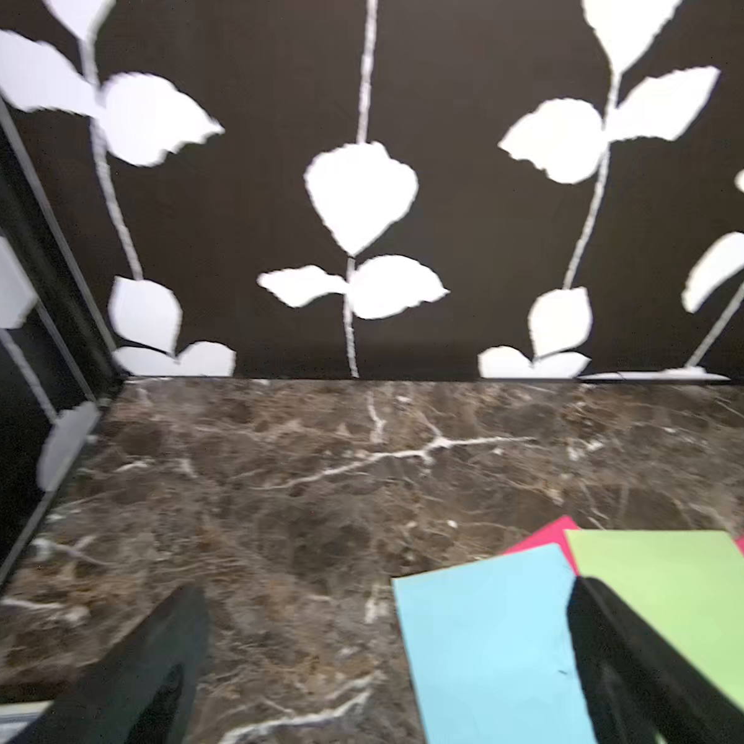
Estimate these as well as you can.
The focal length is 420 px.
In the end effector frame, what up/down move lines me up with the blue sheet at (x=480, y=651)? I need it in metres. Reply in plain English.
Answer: From the hand camera's perspective, the blue sheet is offset from the gripper centerline by 0.225 m down.
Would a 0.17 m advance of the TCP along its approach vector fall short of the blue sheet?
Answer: Nope
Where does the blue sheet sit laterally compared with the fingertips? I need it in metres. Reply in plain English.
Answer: With respect to the gripper tips, the lateral displacement of the blue sheet is 0.071 m to the right.
